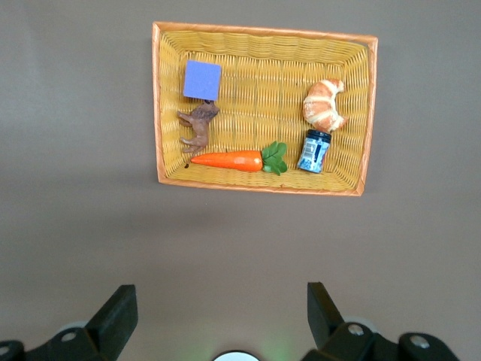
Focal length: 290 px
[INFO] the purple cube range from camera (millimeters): 506
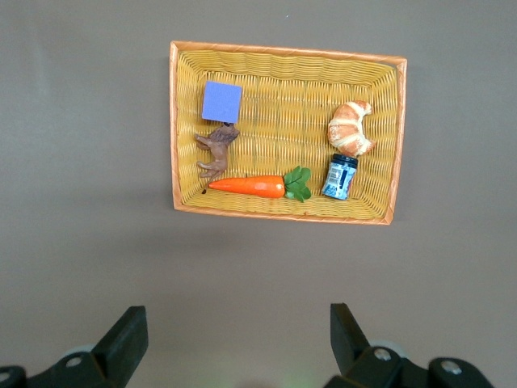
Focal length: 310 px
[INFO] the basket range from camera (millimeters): 576
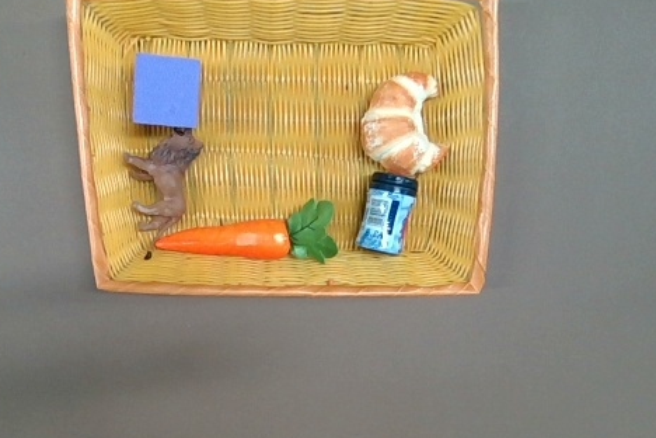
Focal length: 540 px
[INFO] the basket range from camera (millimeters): 552
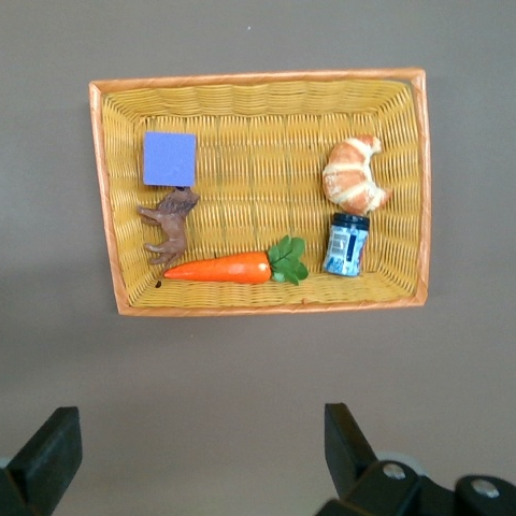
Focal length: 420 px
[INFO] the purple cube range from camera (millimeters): 485
